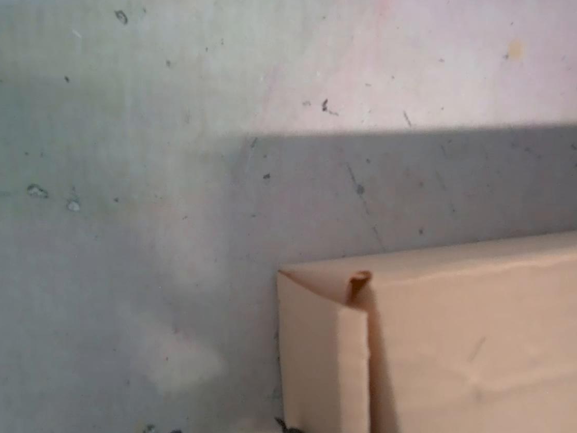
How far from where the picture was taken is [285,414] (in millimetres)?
105

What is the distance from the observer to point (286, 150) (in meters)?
0.11

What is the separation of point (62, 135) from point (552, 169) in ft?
0.55

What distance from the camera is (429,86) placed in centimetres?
12.5

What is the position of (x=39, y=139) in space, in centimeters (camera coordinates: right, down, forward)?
(-6.5, -1.9, 8.2)

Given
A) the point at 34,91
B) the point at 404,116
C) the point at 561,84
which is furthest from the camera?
the point at 561,84

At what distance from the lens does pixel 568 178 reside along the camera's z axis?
0.488 feet

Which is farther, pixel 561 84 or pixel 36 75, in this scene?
pixel 561 84

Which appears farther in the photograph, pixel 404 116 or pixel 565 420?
pixel 404 116

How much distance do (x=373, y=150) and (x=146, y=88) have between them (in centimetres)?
7.2

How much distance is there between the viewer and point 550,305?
0.316 ft

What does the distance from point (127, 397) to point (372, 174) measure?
9.8 cm

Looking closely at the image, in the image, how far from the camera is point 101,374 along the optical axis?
89 millimetres

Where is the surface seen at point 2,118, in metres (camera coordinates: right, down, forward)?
(-0.072, -0.023, 0.079)

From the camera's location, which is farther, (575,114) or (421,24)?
(575,114)

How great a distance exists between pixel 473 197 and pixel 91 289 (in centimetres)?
12.8

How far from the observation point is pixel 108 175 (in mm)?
89

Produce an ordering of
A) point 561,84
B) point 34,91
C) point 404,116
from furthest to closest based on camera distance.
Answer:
1. point 561,84
2. point 404,116
3. point 34,91

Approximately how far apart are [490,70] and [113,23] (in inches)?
4.80

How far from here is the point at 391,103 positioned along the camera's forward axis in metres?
0.12

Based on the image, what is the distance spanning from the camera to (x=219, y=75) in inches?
3.91

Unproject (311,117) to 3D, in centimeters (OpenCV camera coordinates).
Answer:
(0.6, -2.8, 11.0)

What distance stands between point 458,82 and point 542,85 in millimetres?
35
